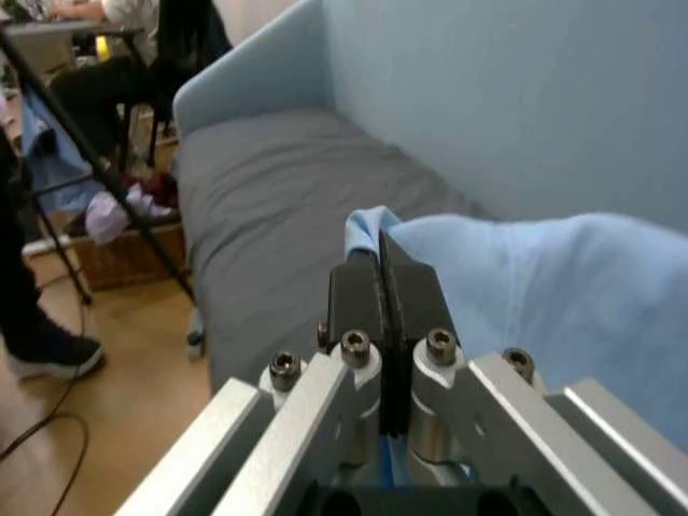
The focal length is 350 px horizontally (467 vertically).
Q: Point 637,184 — depth? Answer in a sentence.
A: The depth is 0.497 metres.
Q: Of the two, point 490,23 and point 140,258, which is closest to the camera? Answer in a sentence.
A: Point 490,23 is closest.
Q: Compared with point 32,358, is point 101,277 farther from the camera? Yes or no?
A: yes
Q: How much distance separates the camera from point 209,95? Tell me briefly.
A: Depth: 1.161 metres.
Q: how far away is point 633,70 from the camera in this shot
Answer in a sentence.
A: I'd say 0.482 metres.
Q: So how far is point 32,358 from point 101,277? Tell me briefly.
A: 0.292 metres or so.
Q: how far away is point 209,95 from point 140,258
Tell me briefly.
A: Approximately 0.488 metres.
